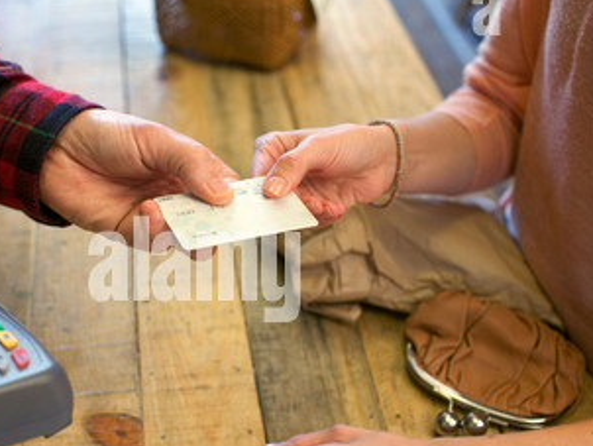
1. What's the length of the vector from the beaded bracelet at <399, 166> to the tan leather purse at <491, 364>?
13.8 centimeters.
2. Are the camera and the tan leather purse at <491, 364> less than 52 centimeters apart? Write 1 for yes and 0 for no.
0
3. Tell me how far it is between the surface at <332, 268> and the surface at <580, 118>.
17.6 centimeters.
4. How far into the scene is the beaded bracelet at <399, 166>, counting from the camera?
79.7 centimeters.
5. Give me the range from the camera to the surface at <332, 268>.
80.1 centimeters.
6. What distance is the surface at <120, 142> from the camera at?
74.0 centimeters.
